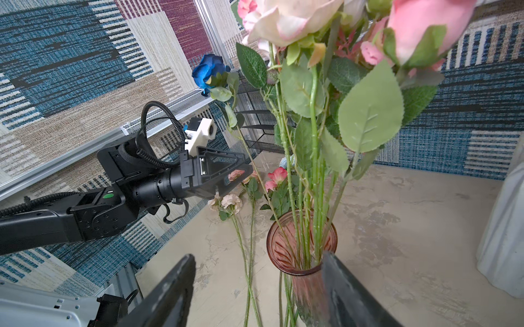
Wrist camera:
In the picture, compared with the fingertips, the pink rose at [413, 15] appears higher.
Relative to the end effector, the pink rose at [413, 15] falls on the right.
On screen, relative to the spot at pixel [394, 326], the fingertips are higher.
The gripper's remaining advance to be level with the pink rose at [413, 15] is 8 centimetres.
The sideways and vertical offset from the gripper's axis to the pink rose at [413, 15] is 9 centimetres to the right and 11 centimetres up.
